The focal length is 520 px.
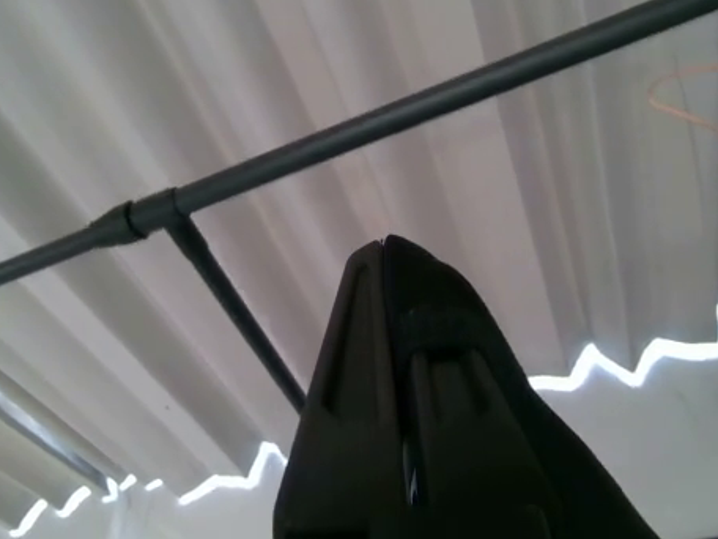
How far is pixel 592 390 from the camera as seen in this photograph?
135.2 centimetres

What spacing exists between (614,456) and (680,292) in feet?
1.395

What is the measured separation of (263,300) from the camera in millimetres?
1167

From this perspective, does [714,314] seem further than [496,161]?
Yes

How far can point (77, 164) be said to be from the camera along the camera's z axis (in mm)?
923

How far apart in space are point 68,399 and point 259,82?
3.210ft

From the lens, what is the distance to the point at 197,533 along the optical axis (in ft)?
4.690

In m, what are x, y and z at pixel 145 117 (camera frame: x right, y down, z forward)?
(-0.374, -0.265, 0.882)

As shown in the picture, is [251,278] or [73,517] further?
[73,517]

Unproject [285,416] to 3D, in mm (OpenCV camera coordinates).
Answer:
(-214, 425, 1468)

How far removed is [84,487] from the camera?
1641mm

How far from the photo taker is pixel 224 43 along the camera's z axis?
82.9 cm

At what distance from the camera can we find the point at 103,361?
4.019ft

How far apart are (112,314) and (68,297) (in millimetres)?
99

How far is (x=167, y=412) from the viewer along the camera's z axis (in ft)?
4.451

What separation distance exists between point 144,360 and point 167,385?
0.104m

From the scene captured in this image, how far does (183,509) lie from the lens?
4.911 ft

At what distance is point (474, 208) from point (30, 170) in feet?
2.846

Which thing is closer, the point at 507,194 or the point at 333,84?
the point at 333,84

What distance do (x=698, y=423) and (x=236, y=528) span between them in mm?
1199

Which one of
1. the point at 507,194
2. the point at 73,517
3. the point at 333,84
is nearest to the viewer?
the point at 333,84

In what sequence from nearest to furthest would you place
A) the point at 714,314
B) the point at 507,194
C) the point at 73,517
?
the point at 507,194, the point at 714,314, the point at 73,517

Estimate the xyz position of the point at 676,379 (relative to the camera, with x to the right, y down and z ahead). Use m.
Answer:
(0.789, 0.274, 1.301)
